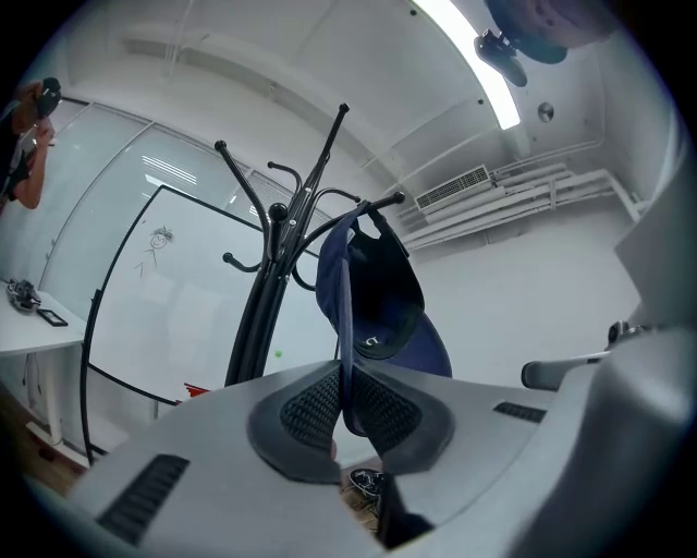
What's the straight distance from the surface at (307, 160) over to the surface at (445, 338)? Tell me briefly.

Roughly 2.58 metres in a straight line.

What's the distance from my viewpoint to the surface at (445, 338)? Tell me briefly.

1.75 metres.

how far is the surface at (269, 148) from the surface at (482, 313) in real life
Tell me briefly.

Looks like 2.84 metres.

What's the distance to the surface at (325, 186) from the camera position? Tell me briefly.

Depth: 1.61 metres.

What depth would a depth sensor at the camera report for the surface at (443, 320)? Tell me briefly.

Somewhere near 1.86 metres.

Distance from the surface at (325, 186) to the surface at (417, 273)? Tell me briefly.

Roughly 1.82 metres.

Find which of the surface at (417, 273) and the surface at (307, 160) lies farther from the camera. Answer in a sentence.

My answer is the surface at (417, 273).

